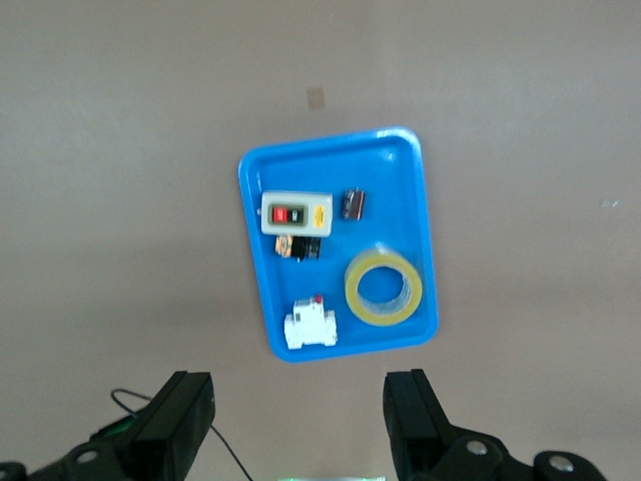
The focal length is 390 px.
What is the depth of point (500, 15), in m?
0.543
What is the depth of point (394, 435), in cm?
15.7
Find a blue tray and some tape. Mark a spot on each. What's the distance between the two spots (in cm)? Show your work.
Blue tray: pixel (379, 162), depth ≈ 58.0 cm
Tape: pixel (391, 313), depth ≈ 58.5 cm
Offset across the image ≈ 22.6 cm
Depth offset = 58.5 - 58.0 = 0.5 cm
Total distance = √(offset across the image² + depth offset²) = √(22.6² + 0.5²) = 22.6 cm
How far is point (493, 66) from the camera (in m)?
0.556
